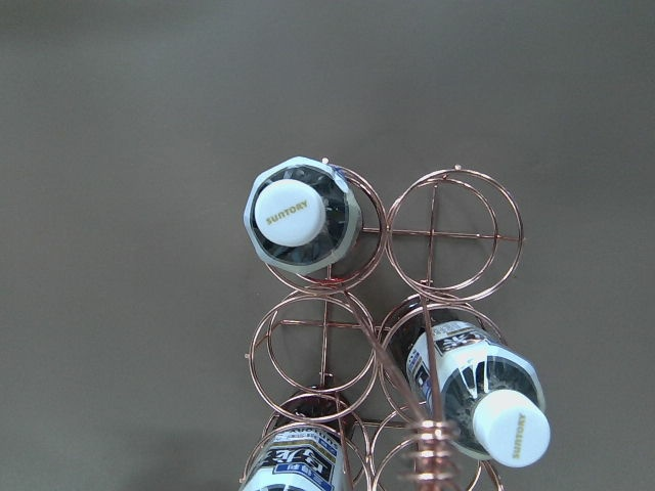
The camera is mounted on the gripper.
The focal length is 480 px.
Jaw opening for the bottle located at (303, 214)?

About 6 centimeters.

